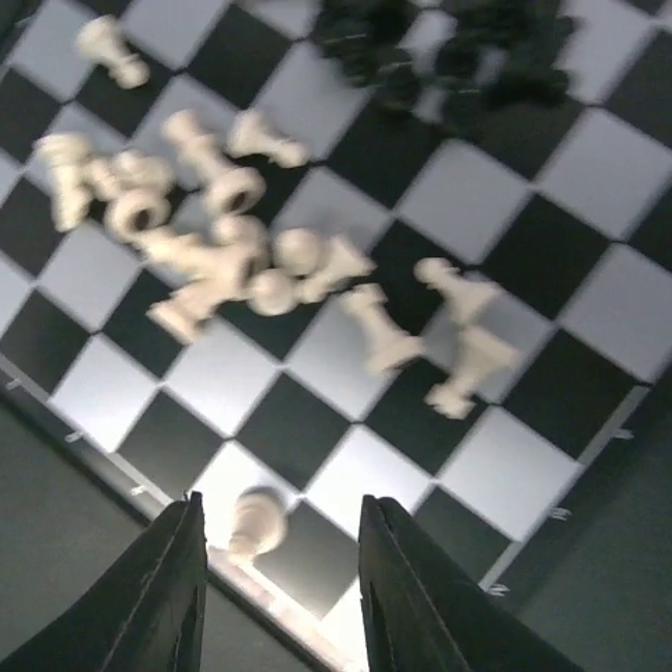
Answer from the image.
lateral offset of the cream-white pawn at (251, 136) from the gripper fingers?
Left by 0.010 m.
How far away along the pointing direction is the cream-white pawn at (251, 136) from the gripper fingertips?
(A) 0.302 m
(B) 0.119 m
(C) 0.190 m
(B) 0.119 m
